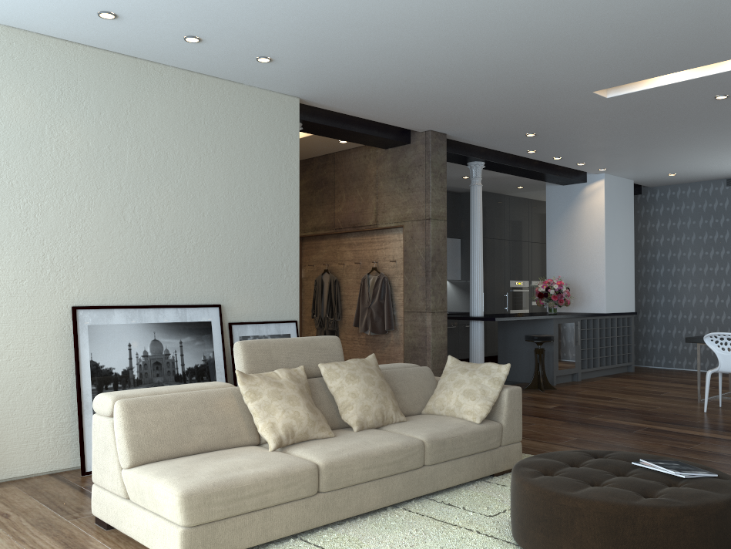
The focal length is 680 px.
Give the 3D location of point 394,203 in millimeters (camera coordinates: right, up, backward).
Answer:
(333, 802, -7784)

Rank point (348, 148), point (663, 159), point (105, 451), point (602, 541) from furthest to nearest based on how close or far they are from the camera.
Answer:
point (663, 159), point (348, 148), point (105, 451), point (602, 541)

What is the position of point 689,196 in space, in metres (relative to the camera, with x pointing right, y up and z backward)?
(5.18, 1.25, -10.95)

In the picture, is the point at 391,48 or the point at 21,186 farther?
the point at 391,48

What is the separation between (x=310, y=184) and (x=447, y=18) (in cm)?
469

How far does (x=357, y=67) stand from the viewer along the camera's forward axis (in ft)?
17.6

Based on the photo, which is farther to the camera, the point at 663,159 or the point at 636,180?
the point at 636,180

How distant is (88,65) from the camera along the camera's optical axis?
489cm

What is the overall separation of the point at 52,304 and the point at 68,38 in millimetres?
1846

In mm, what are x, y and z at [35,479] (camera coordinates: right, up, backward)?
(-2177, -1352, -4492)

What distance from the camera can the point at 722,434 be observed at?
5.91 m

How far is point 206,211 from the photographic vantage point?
5517 millimetres

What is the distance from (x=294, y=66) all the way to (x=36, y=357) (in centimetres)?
284

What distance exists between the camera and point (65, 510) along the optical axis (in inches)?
152

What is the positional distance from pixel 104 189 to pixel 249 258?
1.33 m

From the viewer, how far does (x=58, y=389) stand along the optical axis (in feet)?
15.4

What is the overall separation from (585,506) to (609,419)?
404 centimetres

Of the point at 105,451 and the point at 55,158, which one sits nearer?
the point at 105,451

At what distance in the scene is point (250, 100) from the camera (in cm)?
583

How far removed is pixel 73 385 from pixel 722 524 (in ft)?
13.2

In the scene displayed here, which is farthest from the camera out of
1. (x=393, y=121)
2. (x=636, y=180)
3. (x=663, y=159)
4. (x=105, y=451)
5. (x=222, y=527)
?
(x=636, y=180)

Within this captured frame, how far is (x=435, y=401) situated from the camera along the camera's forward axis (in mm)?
4673

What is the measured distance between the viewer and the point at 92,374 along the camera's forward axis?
4761mm
